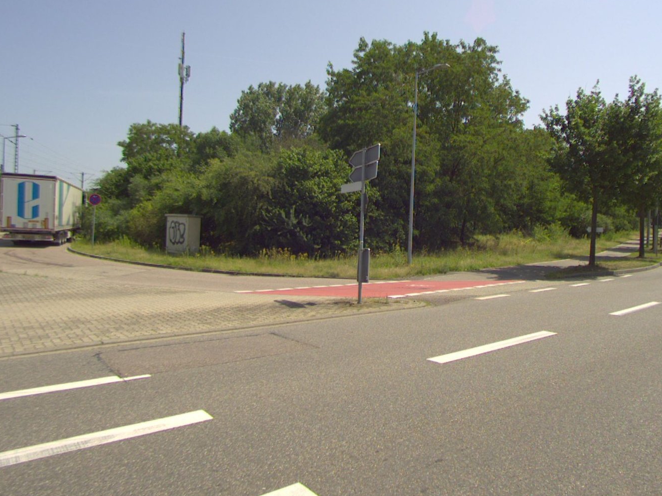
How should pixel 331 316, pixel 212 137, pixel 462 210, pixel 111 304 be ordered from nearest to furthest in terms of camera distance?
pixel 331 316 → pixel 111 304 → pixel 462 210 → pixel 212 137

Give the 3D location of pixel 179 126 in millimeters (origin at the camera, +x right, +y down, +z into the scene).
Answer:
(-12980, -10055, 43410)

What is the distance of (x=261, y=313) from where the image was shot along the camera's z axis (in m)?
9.67

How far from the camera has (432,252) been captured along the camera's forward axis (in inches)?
1134

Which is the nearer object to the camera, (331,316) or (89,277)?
(331,316)

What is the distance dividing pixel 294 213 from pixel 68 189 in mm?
19078

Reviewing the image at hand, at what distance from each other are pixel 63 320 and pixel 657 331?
387 inches

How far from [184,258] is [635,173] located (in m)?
21.0

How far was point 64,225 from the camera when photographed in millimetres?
33560

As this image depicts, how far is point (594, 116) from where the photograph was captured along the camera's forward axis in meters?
21.3

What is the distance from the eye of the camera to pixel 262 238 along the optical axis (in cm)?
2577

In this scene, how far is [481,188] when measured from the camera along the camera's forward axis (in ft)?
102

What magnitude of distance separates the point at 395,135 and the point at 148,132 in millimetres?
22431

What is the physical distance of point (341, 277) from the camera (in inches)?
763

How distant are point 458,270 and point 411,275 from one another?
2720mm

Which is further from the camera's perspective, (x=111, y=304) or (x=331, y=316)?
(x=111, y=304)

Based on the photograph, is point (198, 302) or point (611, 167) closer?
point (198, 302)

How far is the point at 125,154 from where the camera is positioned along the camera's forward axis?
4139 centimetres

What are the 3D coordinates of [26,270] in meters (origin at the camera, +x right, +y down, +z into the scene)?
(-10.18, 0.73, 17.40)

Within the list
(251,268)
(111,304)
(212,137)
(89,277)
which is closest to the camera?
(111,304)

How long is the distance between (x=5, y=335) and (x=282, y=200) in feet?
56.0

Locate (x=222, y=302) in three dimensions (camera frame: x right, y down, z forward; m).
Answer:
(-2.35, 1.15, 11.04)

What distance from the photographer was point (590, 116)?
2133 cm
